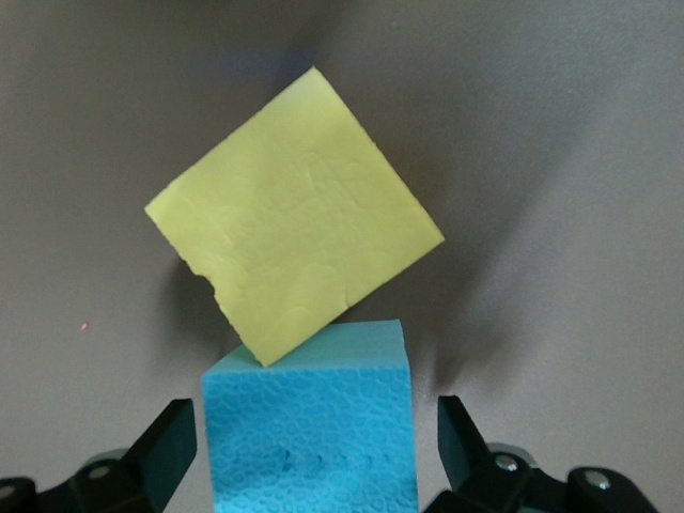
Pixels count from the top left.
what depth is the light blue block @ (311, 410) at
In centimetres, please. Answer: Maybe 11.3 centimeters.
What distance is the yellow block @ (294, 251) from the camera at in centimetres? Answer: 11.2 centimeters.
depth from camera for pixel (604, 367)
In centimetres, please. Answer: I'd estimate 16.2 centimeters.
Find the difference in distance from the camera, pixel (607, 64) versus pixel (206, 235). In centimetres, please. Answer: Just about 4.2 centimeters.
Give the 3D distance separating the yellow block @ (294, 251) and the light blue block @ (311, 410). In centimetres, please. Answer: Looks like 4.4 centimeters.
